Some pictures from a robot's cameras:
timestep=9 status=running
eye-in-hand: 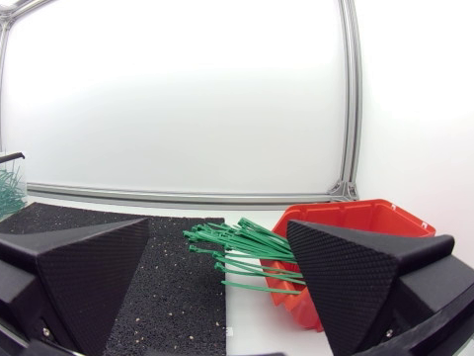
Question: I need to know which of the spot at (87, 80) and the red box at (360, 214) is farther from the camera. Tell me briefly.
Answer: Looks like the spot at (87, 80).

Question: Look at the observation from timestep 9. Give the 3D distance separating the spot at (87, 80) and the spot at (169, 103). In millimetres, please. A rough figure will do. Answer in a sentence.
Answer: My estimate is 289 millimetres.

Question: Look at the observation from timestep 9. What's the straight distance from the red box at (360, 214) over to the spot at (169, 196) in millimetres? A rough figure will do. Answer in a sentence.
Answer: My estimate is 469 millimetres.

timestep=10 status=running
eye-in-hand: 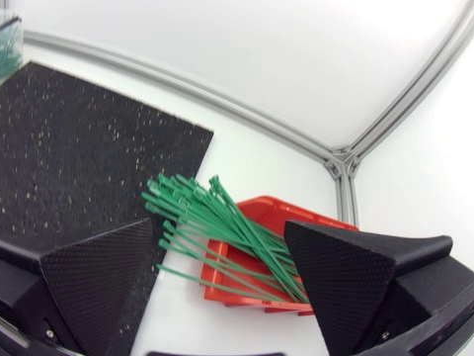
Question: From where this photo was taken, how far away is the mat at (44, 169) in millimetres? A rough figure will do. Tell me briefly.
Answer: Roughly 283 millimetres.

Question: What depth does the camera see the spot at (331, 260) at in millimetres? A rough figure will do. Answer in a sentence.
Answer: I'd say 69 millimetres.

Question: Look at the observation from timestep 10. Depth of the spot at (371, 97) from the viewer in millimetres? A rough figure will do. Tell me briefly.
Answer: About 453 millimetres.

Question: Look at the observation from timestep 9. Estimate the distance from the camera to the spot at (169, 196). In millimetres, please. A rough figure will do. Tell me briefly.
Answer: Roughly 596 millimetres.

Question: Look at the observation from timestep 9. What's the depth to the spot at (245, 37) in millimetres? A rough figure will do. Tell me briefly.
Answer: Maybe 536 millimetres.

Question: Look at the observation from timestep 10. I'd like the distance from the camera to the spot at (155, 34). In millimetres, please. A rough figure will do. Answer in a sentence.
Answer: I'd say 436 millimetres.

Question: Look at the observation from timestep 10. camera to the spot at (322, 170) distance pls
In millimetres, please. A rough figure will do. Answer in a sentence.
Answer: It's about 584 millimetres away.

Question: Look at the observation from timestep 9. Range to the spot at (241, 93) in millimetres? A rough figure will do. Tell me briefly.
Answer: Around 579 millimetres.

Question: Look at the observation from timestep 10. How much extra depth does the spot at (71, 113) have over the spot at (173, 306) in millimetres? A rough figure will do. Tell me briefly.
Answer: by 77 millimetres

